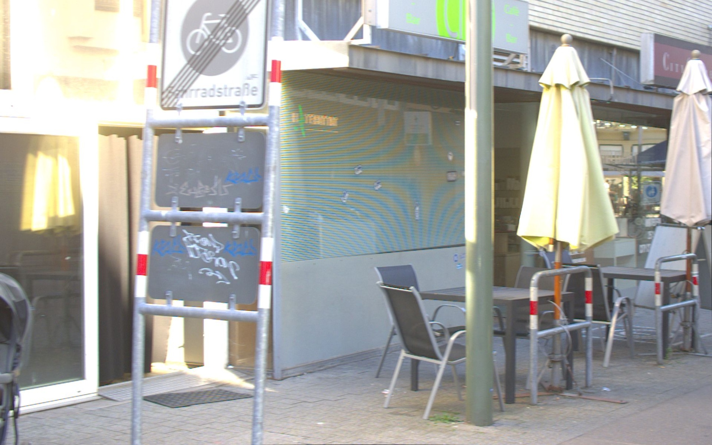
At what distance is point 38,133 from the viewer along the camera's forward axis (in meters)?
8.53

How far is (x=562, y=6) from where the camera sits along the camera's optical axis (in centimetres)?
1416

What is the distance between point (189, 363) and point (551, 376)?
2.97 meters

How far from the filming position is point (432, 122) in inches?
475

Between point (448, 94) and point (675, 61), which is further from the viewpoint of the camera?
point (675, 61)

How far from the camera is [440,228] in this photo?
1228cm

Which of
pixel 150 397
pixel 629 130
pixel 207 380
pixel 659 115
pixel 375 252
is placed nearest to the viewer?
pixel 150 397

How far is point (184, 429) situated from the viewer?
26.8 feet

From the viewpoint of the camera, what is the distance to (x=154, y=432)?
8.05 meters

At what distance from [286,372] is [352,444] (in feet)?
7.40

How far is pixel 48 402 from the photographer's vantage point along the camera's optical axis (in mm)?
8641

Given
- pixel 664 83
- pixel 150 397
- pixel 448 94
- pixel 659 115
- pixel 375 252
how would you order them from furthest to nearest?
pixel 659 115, pixel 664 83, pixel 448 94, pixel 375 252, pixel 150 397

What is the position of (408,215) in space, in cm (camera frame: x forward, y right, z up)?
(1175, 51, 3)

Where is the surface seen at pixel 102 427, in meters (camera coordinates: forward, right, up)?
(8.19, -1.62, -1.34)

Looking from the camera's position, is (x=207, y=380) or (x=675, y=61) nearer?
(x=207, y=380)

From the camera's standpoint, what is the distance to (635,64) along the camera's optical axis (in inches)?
637

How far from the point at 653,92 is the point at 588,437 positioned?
7.93 meters

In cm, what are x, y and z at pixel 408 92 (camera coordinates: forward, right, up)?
(1171, 50, 115)

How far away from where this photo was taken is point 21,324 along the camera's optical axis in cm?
643

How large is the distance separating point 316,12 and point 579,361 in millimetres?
3882

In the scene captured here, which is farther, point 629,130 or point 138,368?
point 629,130

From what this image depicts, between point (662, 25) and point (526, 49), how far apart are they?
543 cm

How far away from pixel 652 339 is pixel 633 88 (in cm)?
419
